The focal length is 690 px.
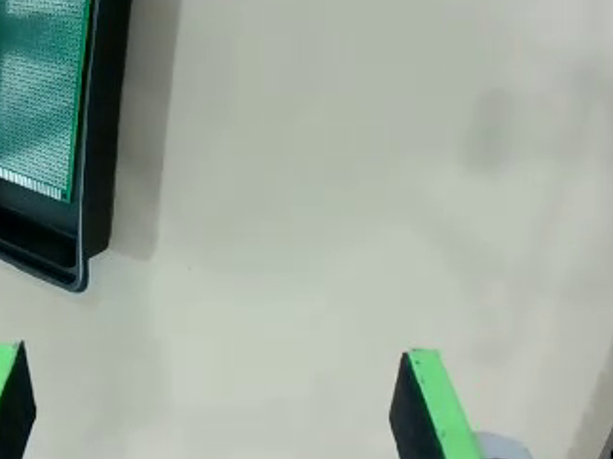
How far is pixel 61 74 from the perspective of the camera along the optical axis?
0.985 ft

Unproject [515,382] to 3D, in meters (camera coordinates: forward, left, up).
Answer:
(0.240, -0.078, -0.056)

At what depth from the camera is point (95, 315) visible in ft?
1.062

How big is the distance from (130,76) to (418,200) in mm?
138

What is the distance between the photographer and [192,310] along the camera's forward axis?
0.296m

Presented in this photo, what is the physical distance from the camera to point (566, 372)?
0.756ft

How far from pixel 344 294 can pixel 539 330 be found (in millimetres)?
76

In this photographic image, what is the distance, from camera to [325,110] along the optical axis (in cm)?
25.1

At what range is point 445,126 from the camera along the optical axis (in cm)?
23.4

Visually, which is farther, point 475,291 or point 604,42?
point 475,291

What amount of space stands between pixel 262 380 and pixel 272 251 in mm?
58

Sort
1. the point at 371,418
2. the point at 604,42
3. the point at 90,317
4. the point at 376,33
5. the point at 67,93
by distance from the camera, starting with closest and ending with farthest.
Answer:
1. the point at 604,42
2. the point at 376,33
3. the point at 371,418
4. the point at 67,93
5. the point at 90,317

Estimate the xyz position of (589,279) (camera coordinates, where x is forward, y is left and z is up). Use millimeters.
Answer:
(221, -98, -18)

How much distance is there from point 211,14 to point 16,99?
12.4 cm

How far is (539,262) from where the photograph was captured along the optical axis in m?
0.228

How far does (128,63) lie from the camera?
11.24 inches

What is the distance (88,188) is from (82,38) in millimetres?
73

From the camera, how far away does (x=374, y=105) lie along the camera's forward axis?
243mm

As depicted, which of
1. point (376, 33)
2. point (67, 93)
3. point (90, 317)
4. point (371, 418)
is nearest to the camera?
point (376, 33)

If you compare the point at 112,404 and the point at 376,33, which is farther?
the point at 112,404

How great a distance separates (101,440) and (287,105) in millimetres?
208

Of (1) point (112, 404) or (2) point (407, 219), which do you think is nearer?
(2) point (407, 219)

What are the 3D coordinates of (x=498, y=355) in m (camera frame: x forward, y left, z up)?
(0.241, -0.071, -0.046)
